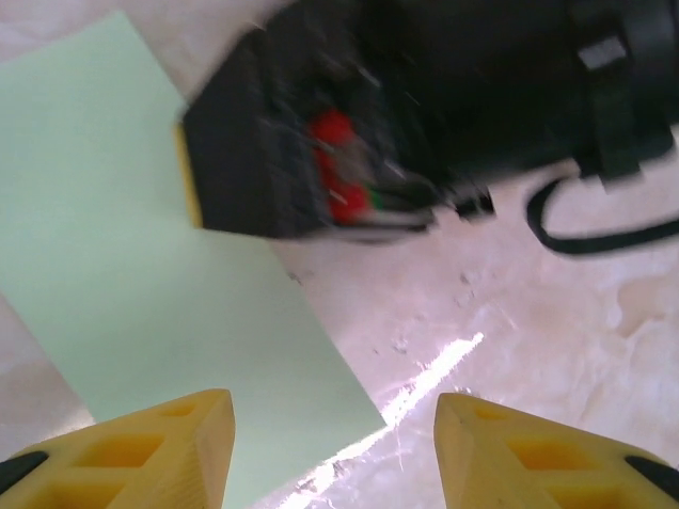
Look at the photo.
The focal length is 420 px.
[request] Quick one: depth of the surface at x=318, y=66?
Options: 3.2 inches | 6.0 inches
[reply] 3.2 inches
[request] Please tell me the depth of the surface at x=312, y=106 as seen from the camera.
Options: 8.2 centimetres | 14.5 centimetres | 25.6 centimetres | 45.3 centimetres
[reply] 8.2 centimetres
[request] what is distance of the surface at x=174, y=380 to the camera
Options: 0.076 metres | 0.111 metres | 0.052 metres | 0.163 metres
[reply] 0.163 metres
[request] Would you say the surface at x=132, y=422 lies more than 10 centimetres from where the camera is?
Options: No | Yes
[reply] No
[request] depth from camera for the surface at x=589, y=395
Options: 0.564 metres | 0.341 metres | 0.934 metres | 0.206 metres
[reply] 0.206 metres
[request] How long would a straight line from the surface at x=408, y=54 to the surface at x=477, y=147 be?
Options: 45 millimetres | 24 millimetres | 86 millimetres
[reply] 24 millimetres
